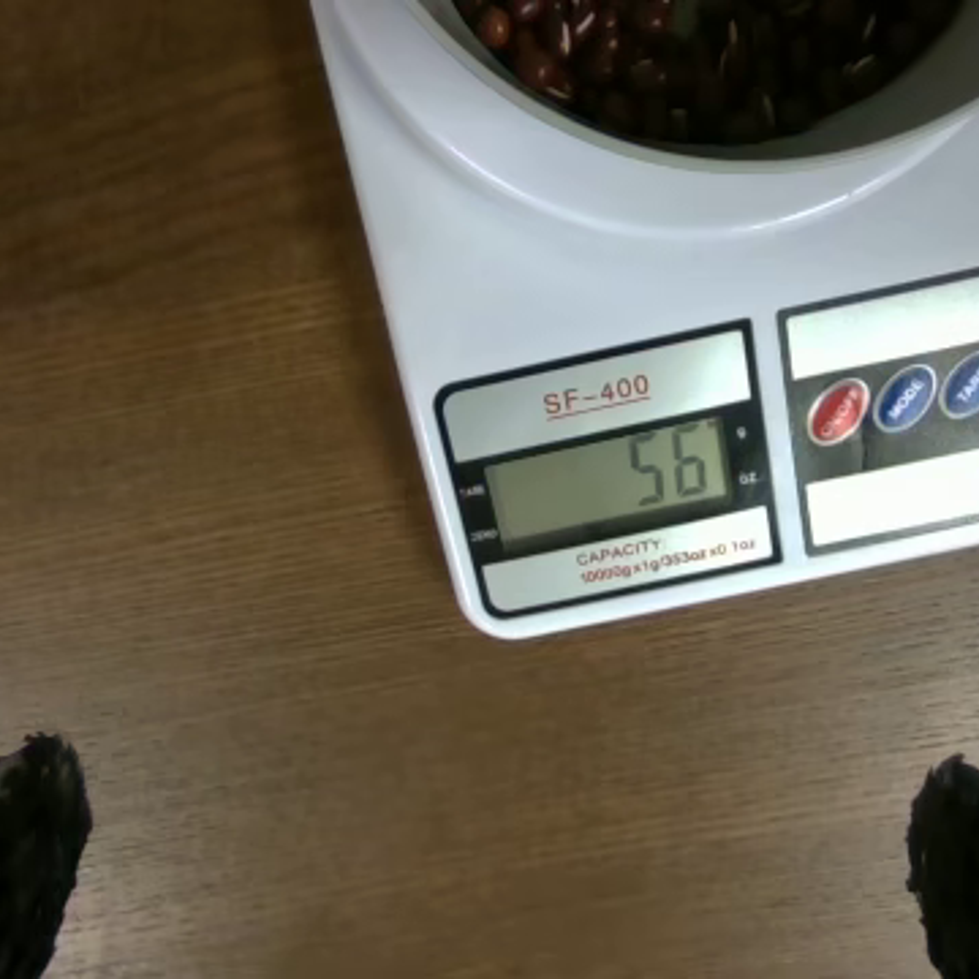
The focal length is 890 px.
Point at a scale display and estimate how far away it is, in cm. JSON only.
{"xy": [637, 474], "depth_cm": 19.4}
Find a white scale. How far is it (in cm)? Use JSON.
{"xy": [765, 365], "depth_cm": 18.6}
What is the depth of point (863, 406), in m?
0.19
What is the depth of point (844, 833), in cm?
22.9
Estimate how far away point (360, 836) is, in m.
0.23
